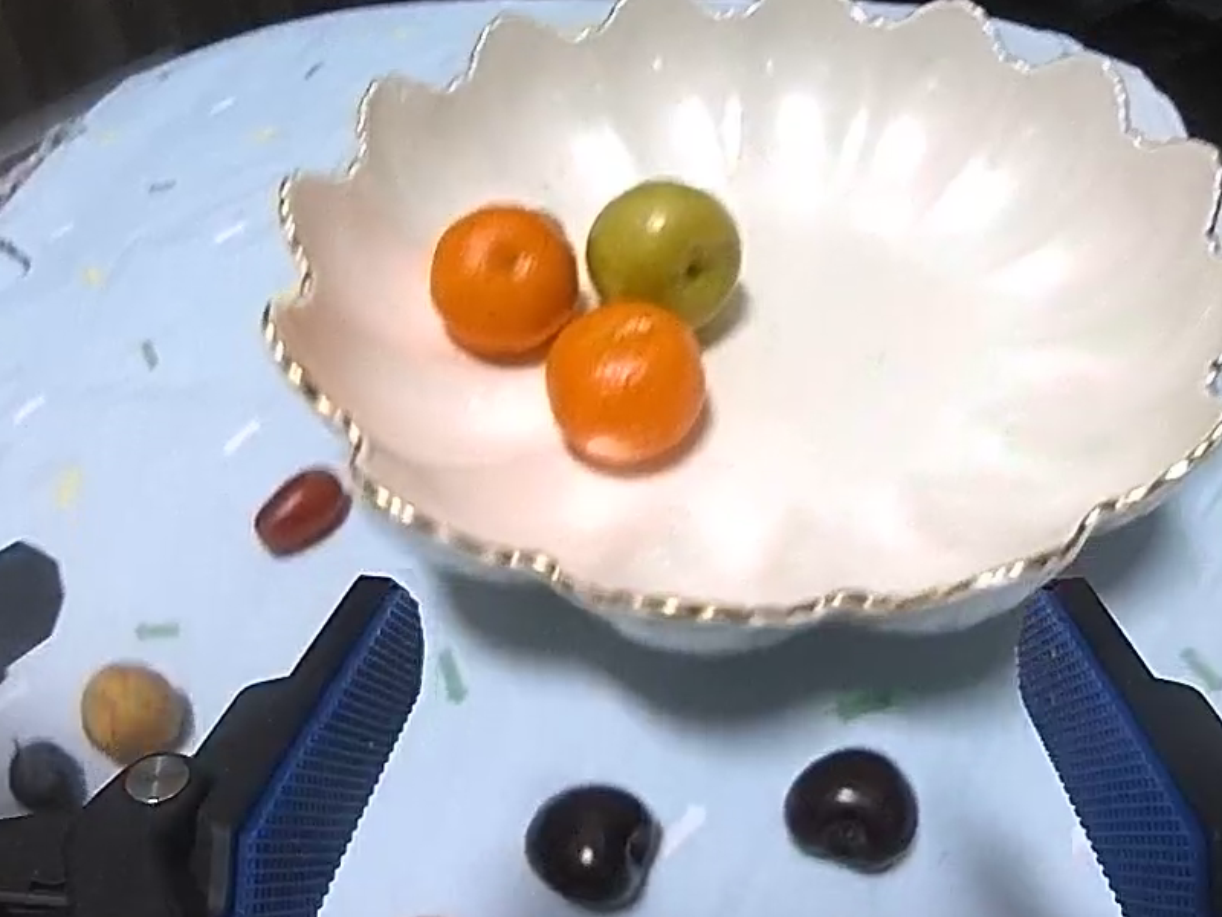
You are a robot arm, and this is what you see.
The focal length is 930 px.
Is it correct to say that the glossy dark plum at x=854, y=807 sits nearer to the camera than the green fruit at x=668, y=248? yes
Which side of the small fruit at x=625, y=372 is the inner side, facing the glossy dark plum, in the image, left or right? right
If the robot pushed the glossy dark plum sideways toward the small fruit at x=625, y=372, would it push to the left or right, as seen by the camera? left
A horizontal line sweeps up the photo from the bottom edge. Which of the glossy dark plum or the small fruit at x=625, y=372 does it touch first? the glossy dark plum
Rotate this image 180 degrees: would the small fruit at x=625, y=372 then appear lower than the glossy dark plum? yes
